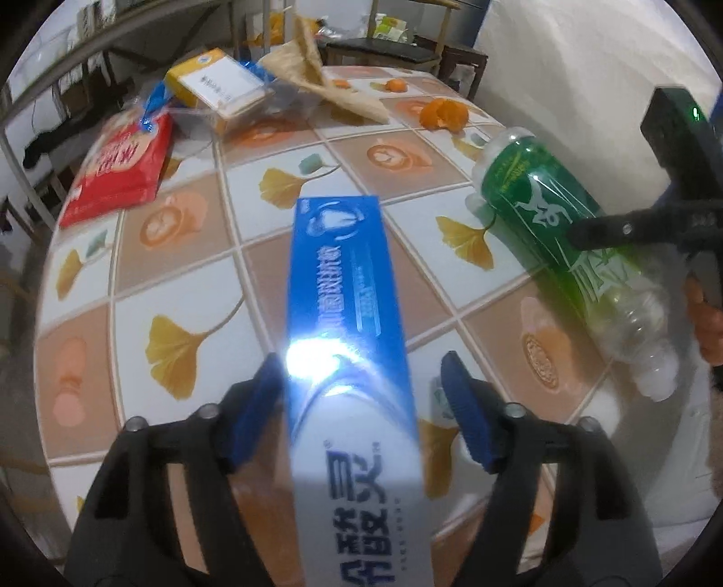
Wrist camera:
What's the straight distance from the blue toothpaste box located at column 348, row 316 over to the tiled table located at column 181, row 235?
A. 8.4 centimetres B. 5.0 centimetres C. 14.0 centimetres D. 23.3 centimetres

C

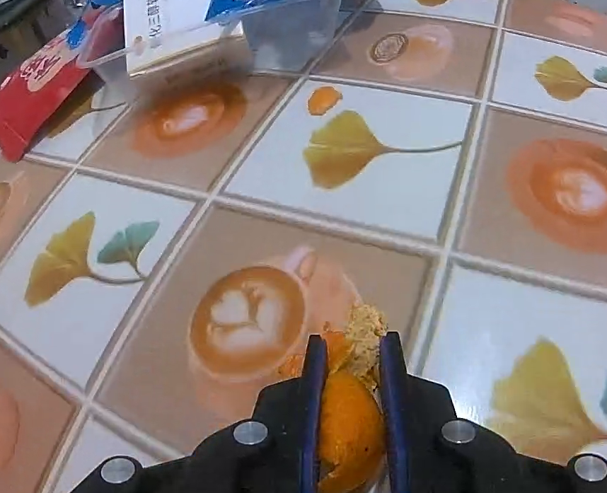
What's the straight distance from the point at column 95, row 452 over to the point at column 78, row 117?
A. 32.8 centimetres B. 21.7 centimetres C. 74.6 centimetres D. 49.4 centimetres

B

